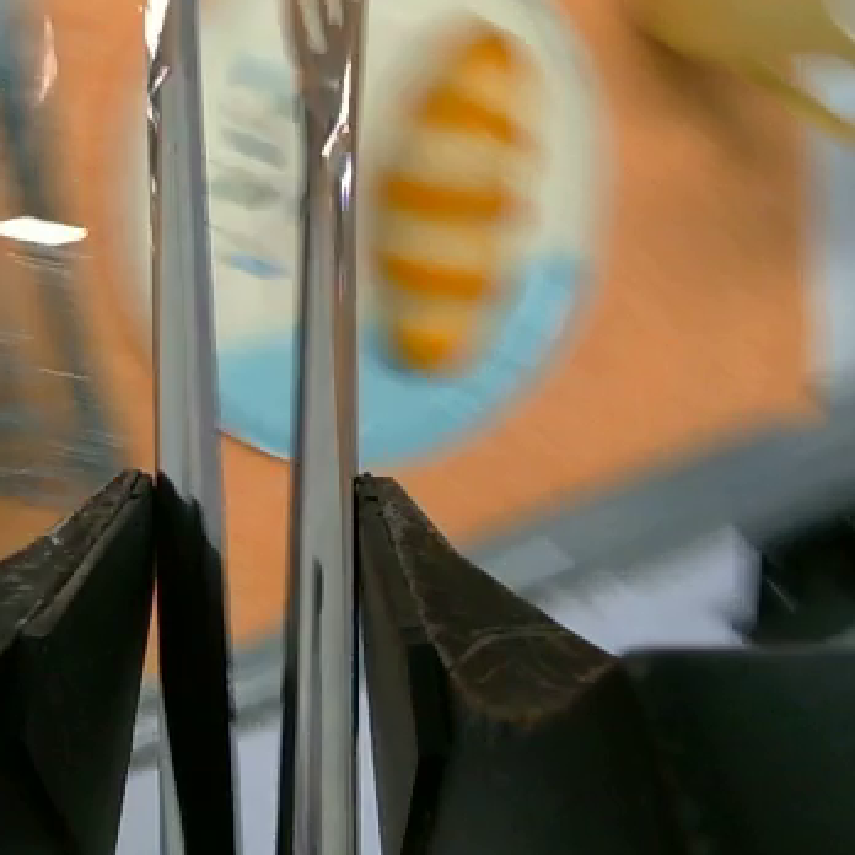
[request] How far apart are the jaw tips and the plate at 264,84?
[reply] 22.8 centimetres
